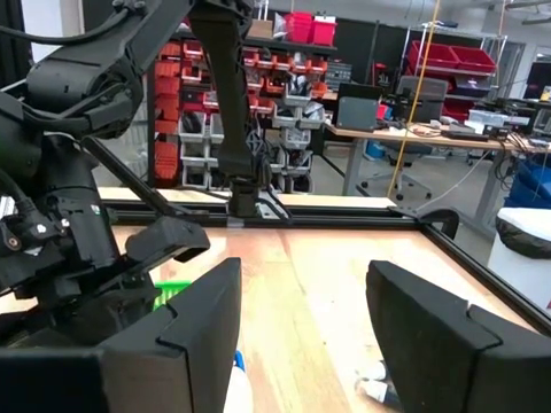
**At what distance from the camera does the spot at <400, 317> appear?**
3.3in

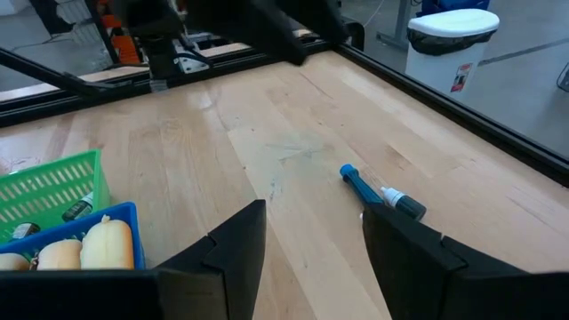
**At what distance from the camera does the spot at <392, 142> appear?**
15.0in

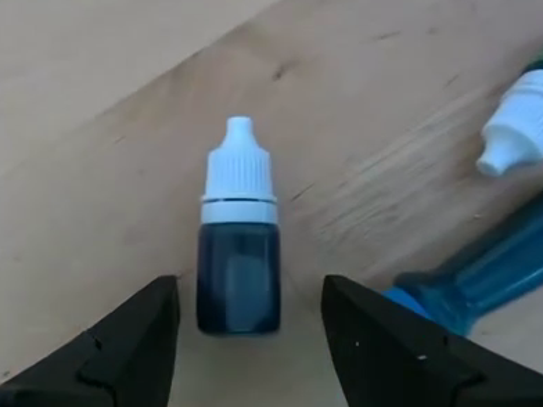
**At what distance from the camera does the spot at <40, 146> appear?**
4.0in

